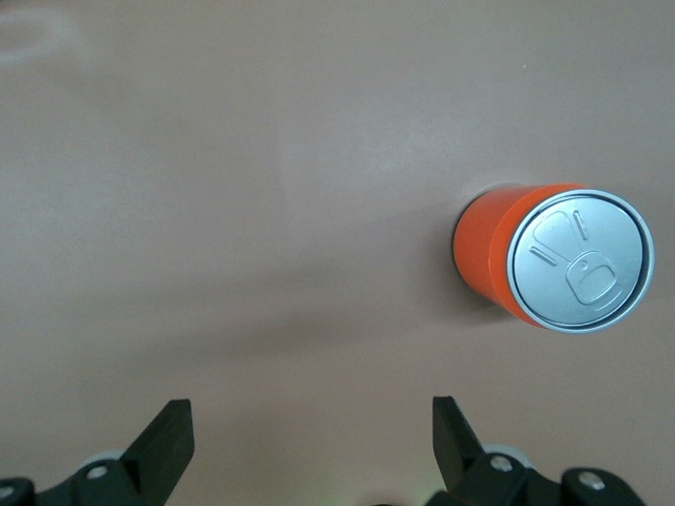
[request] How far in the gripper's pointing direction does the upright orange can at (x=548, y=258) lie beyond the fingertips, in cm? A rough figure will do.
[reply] 30 centimetres
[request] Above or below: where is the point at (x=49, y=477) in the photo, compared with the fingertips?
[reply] below
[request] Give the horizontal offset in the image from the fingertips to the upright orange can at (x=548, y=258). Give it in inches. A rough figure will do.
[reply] 10 inches to the right
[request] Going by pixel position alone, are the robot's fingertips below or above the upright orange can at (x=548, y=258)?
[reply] below
